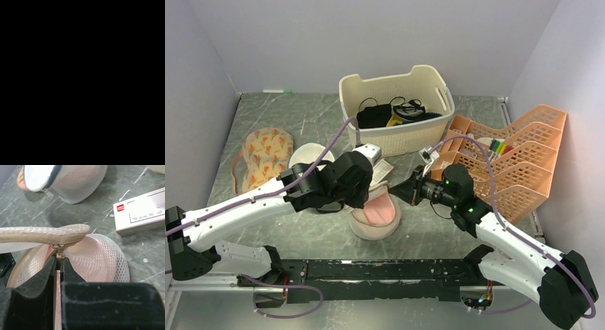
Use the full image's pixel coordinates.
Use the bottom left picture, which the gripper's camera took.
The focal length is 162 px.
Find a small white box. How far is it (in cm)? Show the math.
Position in the image: (153, 207)
Edge pixels: (148, 192), (159, 227)
Size in the image = sqrt((159 - 148)^2 + (227 - 192)^2) = 37 px
True size: about 6.0 cm
Distance = focal length * true size / size in the image = 162 * 6.0 / 37 = 26.3 cm
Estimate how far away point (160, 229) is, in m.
0.268
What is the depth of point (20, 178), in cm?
51.1
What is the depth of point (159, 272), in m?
0.249
